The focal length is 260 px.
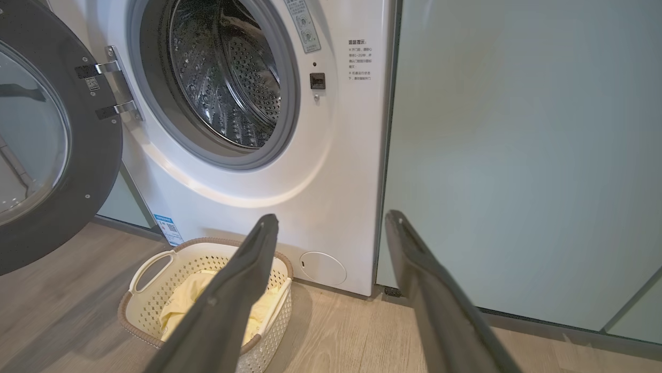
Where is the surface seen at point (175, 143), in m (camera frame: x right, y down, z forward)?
(-0.316, -0.087, 0.533)

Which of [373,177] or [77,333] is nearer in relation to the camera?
[373,177]

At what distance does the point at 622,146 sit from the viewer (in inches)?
11.23

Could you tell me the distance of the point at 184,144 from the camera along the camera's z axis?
524 mm

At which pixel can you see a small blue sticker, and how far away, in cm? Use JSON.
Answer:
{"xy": [170, 229], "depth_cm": 70.5}

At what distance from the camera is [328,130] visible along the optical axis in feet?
1.322

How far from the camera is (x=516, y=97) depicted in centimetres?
29.3

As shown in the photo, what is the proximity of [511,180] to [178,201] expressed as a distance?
0.657m

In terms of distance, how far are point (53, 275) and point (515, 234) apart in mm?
1149

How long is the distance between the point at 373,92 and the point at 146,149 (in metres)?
0.493

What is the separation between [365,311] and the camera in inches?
23.05

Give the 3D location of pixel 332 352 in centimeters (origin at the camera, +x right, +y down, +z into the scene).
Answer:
(0.3, 32.7, 51.5)

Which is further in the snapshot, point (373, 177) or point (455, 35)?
point (373, 177)

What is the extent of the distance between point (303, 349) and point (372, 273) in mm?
204

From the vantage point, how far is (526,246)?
0.394 meters

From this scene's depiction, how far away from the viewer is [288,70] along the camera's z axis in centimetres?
37.2

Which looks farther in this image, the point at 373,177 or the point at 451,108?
the point at 373,177

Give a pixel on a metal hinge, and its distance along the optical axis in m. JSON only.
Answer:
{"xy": [112, 82], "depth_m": 0.464}

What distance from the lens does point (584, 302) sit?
419 millimetres
